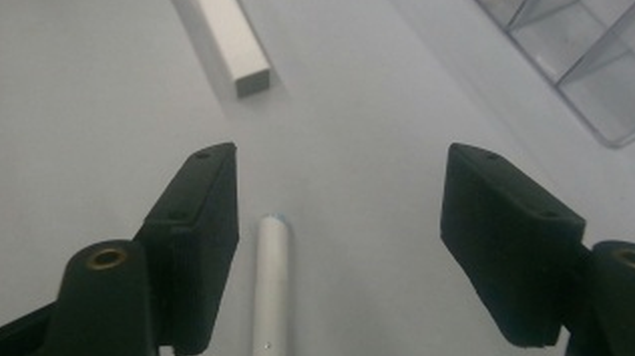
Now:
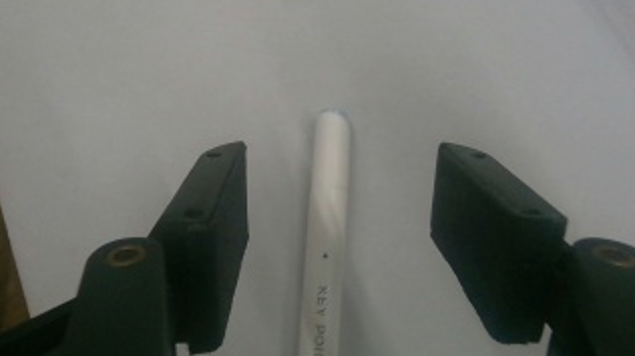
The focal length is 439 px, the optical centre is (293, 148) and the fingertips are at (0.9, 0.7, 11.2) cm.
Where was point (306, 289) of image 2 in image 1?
out of view
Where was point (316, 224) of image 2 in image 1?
[261, 317]
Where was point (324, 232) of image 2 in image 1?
[268, 323]
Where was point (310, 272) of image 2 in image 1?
out of view
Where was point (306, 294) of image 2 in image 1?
out of view
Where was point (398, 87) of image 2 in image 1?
[330, 189]
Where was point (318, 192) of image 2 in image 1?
[262, 286]
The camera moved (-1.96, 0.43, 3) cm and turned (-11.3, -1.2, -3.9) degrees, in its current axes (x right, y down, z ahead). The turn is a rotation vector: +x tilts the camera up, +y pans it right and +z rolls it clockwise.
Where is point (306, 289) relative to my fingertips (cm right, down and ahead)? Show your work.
Match in image 1: out of view, so can't triangulate
Depth ≈ 14.2 cm
Right of the camera = (x - centre x) × depth / focal length = (306 - 293) × 14.2 / 439 = 0.4 cm
Down from the camera = (y - centre y) × depth / focal length = (289 - 148) × 14.2 / 439 = 4.6 cm
From the fingertips = (right, down, depth) - fingertips = (0.4, 4.6, 14.2) - (0.9, 0.7, 11.2) = (-0.5, 3.9, 3.0) cm
If I closed now, would that point be between the fingertips? no
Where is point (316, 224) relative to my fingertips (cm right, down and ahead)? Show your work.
Match in image 1: (261, 317)
Lens distortion: small
With the camera's turn undone = (261, 317) rotated by (11.3, 1.2, 3.9) degrees = (264, 221)
Shift in x = 264 - 316 = -52 px
Pixels from centre = 264 - 293 = -29 px
Depth = (focal length × move right - pixels from centre × move ahead) / shift = (439 × (-1.96) - (-29) × 3) / (-52) = (-860.44 - (-87)) / (-52) = -773.44 / (-52) = 14.9 cm
Right of the camera = (x - centre x) × depth / focal length = (316 - 293) × 14.9 / 439 = 0.8 cm
Down from the camera = (y - centre y) × depth / focal length = (224 - 148) × 14.9 / 439 = 2.6 cm
From the fingertips = (right, down, depth) - fingertips = (0.8, 2.6, 14.9) - (0.9, 0.7, 11.2) = (-0.1, 1.9, 3.7) cm
If I closed now, would that point be between the fingertips? no
